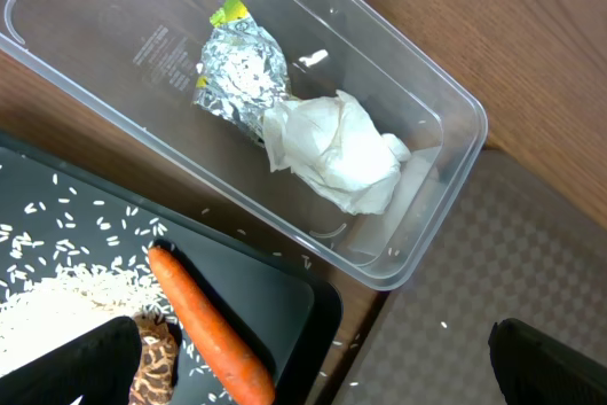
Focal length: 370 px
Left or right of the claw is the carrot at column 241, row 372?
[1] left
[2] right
[1]
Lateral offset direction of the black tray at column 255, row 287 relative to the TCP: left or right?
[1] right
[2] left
[2]
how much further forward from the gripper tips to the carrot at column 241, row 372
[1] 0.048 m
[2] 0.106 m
[2]
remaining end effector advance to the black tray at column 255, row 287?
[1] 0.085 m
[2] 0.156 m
[2]
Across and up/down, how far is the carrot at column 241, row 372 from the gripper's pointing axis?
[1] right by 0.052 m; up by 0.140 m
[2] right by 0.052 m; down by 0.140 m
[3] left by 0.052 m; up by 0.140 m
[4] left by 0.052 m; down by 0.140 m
[4]
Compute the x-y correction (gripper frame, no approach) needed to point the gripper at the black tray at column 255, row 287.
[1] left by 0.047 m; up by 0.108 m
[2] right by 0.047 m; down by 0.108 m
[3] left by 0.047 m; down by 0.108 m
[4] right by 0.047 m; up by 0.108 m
[3]
